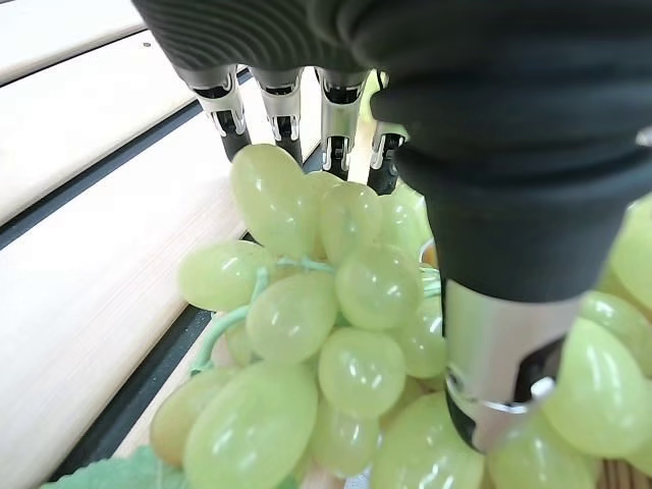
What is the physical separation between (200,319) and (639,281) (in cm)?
16.3

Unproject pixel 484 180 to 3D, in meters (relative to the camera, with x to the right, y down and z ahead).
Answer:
(0.025, -0.013, 0.052)

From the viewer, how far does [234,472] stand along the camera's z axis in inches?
3.08

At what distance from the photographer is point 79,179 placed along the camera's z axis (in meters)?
0.18

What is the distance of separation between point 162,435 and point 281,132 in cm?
13.4

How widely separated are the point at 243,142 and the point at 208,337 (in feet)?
0.28

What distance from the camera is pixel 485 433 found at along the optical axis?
0.08 m

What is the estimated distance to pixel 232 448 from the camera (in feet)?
0.26

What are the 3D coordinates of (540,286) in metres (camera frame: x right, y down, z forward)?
(0.038, 0.004, 0.058)

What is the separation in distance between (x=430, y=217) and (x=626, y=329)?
0.08m

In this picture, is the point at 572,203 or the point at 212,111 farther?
the point at 212,111

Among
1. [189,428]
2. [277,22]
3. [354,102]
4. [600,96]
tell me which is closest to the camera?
[600,96]

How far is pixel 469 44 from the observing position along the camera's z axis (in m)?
0.04

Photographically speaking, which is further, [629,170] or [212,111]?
[212,111]

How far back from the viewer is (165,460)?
94 mm

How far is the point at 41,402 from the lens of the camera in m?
0.11

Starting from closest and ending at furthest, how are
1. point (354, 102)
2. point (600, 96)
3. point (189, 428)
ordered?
point (600, 96) → point (189, 428) → point (354, 102)

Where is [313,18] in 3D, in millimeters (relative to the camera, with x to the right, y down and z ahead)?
(-3, -42, 55)

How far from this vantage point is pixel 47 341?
0.411 feet

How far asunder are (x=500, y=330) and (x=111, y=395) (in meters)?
0.14

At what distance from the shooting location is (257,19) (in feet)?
0.21

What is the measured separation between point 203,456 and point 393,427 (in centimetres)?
5.2
